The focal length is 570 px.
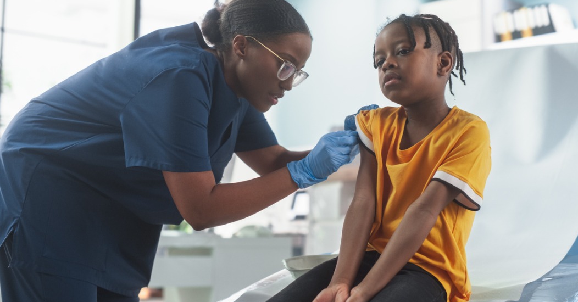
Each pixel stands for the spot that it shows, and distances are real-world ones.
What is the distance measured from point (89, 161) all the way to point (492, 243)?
3.68 feet

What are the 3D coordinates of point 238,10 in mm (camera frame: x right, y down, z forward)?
(-107, -300, 1215)

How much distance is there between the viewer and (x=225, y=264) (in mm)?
2562

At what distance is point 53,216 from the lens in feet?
3.89

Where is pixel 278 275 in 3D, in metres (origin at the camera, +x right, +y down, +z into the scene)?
(-0.03, 0.32, 1.44)

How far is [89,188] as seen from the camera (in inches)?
48.5

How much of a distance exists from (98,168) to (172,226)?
1.91m

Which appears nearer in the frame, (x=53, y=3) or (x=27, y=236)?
(x=27, y=236)

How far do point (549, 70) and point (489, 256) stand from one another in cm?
68

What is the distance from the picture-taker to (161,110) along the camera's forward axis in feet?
3.59

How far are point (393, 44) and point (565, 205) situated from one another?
0.83m

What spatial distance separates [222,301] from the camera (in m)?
1.27

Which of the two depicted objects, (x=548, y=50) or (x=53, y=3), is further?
(x=53, y=3)

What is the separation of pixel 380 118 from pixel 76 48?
4132 millimetres

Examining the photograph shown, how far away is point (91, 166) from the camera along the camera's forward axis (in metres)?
1.21

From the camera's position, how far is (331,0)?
214 inches

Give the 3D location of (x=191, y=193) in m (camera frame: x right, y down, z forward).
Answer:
(-0.19, 0.08, 1.08)

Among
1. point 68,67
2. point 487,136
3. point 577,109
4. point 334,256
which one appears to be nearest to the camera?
point 487,136

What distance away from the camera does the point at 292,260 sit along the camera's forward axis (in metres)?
1.29

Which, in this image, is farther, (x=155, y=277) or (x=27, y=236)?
(x=155, y=277)

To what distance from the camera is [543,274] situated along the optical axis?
1.27m

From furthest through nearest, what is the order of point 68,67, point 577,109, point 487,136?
point 68,67, point 577,109, point 487,136

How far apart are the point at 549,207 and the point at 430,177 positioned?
0.75 metres
